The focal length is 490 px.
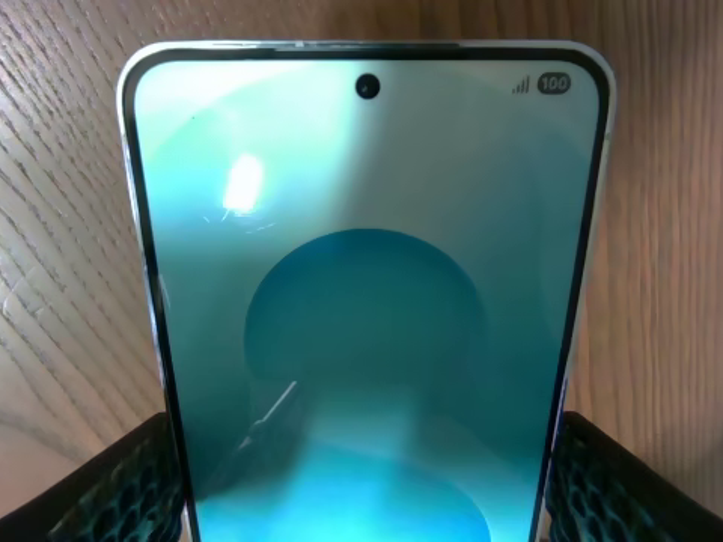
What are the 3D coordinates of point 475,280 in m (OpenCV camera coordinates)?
(0.018, 0.002, 0.079)

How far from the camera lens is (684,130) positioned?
0.713ft

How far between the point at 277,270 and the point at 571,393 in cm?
24.7

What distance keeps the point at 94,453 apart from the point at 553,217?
0.215 m

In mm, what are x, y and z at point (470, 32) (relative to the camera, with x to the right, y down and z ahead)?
(39, -85, 174)

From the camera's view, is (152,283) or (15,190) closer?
(152,283)

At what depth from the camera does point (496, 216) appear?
0.076 meters

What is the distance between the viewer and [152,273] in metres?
0.077

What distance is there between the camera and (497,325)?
82mm

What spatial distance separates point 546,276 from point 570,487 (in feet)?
0.132

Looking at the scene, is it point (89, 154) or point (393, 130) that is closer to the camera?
point (393, 130)

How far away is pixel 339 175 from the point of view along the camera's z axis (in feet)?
0.240

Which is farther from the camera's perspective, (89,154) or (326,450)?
(89,154)

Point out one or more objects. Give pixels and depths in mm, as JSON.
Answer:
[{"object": "phone", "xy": [368, 271], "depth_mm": 78}]

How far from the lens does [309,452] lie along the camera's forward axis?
3.47 inches

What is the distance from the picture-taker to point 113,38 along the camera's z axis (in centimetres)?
14.6

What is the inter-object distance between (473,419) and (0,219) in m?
0.163

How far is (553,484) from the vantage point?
0.095 metres
